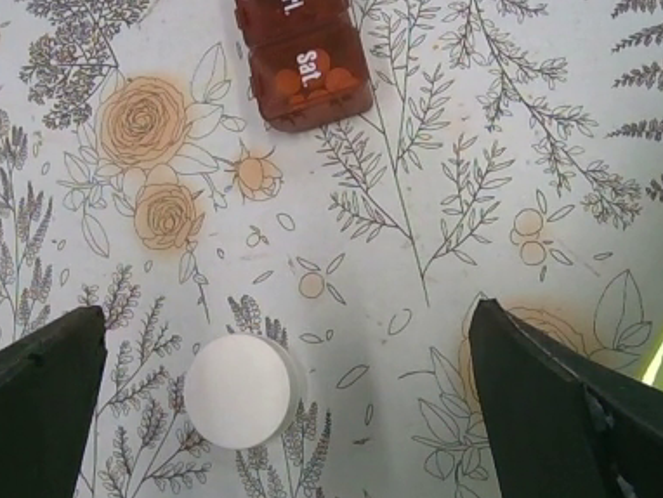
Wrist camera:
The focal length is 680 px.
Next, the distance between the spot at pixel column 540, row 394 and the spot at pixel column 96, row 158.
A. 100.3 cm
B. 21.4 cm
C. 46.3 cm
B. 21.4 cm
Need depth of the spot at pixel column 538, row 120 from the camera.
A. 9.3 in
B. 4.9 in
A. 9.3 in
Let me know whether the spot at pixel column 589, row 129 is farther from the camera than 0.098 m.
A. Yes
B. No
A. Yes
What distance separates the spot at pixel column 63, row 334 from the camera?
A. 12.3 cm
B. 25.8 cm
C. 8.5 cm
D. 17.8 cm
A. 12.3 cm
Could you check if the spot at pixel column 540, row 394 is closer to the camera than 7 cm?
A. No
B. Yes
A. No
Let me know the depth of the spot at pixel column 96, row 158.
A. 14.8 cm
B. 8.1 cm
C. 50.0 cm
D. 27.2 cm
D. 27.2 cm
